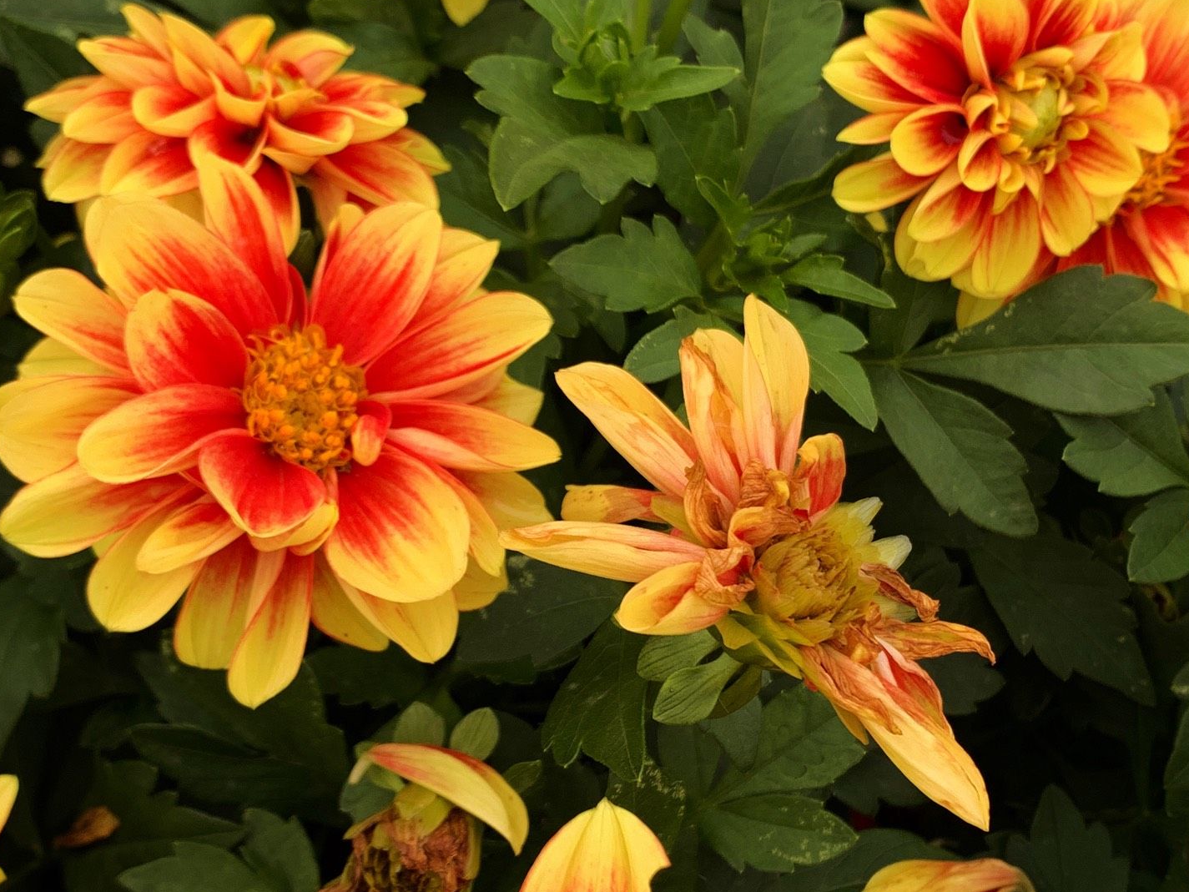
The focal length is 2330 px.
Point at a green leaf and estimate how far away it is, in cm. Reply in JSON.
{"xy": [1080, 345], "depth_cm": 36.8}
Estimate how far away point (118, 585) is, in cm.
32.3
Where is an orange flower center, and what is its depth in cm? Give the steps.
Pixel: (302, 397)
Edges: (275, 329), (330, 467)
Apparent span = √((330 - 275)² + (467 - 329)²) = 149 px
Actual span ≈ 2.1 cm
Depth = focal length · actual span / apparent span = 2330 · 2.1 / 149 = 32.8 cm
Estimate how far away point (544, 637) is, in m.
0.352
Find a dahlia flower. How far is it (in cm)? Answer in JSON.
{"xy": [274, 429], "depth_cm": 33.0}
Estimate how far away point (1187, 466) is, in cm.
38.1
